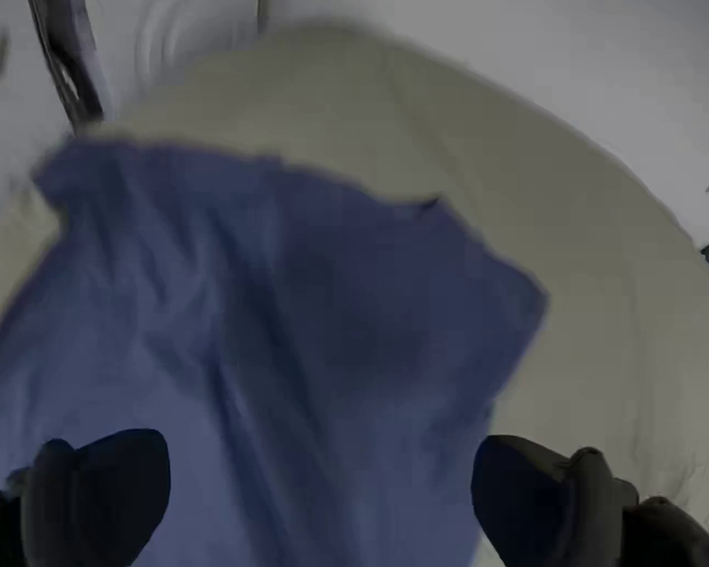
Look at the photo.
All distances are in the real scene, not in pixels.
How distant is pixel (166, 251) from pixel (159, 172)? 9.7 cm.
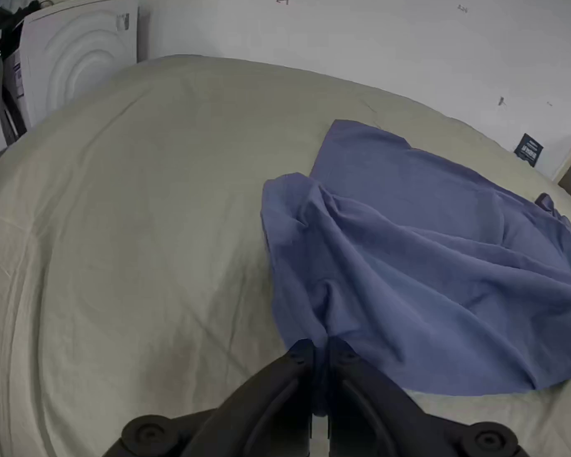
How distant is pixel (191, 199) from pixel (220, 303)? 9.5 cm.
